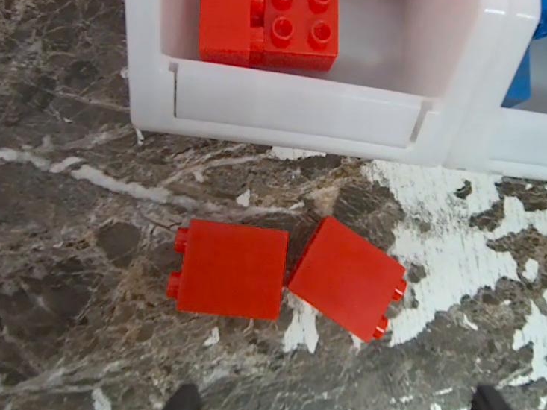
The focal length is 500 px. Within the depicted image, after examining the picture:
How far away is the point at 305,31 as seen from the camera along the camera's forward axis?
205 millimetres

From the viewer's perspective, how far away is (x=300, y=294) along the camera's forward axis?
20.3 cm

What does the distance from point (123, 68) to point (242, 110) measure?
6.7cm

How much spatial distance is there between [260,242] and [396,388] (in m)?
0.083

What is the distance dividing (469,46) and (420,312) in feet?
0.368

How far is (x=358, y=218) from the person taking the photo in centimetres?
22.2

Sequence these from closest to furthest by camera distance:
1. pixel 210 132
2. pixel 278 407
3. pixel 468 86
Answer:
pixel 468 86 → pixel 210 132 → pixel 278 407

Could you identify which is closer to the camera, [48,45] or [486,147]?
[486,147]

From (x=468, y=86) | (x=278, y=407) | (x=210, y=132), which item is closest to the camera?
(x=468, y=86)

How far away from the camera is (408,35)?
219 mm

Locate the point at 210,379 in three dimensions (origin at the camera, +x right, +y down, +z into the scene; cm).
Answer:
(-2.3, 6.2, 21.3)

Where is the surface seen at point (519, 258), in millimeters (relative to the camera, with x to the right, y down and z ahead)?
(114, 23, 226)

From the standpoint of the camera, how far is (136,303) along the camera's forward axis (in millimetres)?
213

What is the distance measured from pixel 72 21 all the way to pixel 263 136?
0.099 m

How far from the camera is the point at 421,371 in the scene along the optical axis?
0.720 ft

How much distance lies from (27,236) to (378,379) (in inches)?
5.90

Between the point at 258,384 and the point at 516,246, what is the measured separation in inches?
5.01

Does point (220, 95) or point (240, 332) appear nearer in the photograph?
point (220, 95)

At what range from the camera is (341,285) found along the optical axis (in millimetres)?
204

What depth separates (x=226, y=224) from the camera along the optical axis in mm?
202

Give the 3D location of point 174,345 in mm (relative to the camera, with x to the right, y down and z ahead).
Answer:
(-37, 50, 213)

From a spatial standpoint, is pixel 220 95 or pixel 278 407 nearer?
pixel 220 95

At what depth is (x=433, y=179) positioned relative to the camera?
0.741 ft
